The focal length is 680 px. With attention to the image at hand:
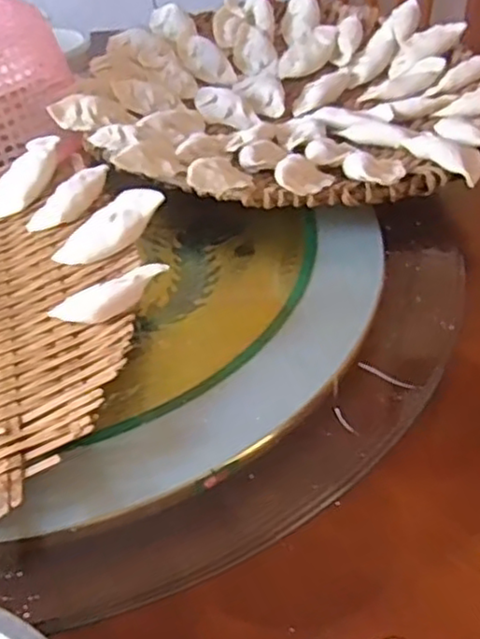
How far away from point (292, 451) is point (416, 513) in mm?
84

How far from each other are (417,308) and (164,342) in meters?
0.170

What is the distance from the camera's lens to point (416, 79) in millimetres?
667

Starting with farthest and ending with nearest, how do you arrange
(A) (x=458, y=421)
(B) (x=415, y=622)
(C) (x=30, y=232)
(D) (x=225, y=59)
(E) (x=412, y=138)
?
(D) (x=225, y=59) → (E) (x=412, y=138) → (C) (x=30, y=232) → (A) (x=458, y=421) → (B) (x=415, y=622)

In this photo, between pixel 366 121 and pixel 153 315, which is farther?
pixel 366 121

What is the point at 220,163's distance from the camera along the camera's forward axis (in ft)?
1.697

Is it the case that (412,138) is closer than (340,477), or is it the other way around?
(340,477)

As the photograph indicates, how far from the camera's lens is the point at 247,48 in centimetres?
75.7

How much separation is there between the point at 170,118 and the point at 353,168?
7.61 inches

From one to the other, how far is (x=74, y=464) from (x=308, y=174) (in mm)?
281

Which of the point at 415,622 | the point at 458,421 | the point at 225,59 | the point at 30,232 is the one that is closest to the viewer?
the point at 415,622

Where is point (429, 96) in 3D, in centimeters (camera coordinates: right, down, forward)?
(17.3, -20.3, 65.4)

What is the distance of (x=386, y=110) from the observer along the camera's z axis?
0.636 meters

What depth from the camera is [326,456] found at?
1.232 feet

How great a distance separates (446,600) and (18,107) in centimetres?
52.7

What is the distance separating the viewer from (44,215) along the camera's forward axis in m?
0.509

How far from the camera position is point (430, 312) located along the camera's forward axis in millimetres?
455

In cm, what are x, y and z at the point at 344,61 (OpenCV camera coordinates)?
(10.8, -26.9, 74.3)

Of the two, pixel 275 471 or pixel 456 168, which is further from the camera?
pixel 456 168

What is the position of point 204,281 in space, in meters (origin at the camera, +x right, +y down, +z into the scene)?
(-0.026, -0.027, 0.496)

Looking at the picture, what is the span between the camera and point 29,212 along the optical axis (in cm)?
53.1

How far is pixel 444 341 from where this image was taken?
43.3 centimetres

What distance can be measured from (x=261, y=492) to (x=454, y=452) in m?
0.131
